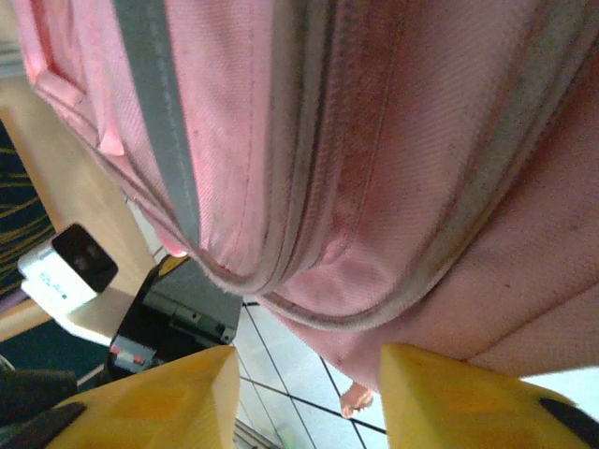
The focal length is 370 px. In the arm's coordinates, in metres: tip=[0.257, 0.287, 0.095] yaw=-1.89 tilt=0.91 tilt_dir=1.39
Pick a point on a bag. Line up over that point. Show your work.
Bag: pixel (433, 192)
Where the gripper would land: (339, 342)
Error right in the picture ≈ 0.018 m
Error up in the picture ≈ 0.051 m
Picture right, in the arm's axes = (cos(yaw), sin(yaw)) = (cos(-1.89), sin(-1.89)) = (-0.314, -0.949)
Picture up, in the arm's axes = (-sin(yaw), cos(yaw)) = (0.949, -0.314)
Move = error right * picture right + error up * picture up = 0.018 * (-0.314, -0.949) + 0.051 * (0.949, -0.314) = (0.043, -0.033) m
Goal = tip + move = (0.257, 0.287) + (0.043, -0.033) = (0.300, 0.254) m
Length of the move = sqrt(0.043^2 + (-0.033)^2) = 0.054 m
Lined up already (within 0.02 m)? 0.054 >= 0.02, so no
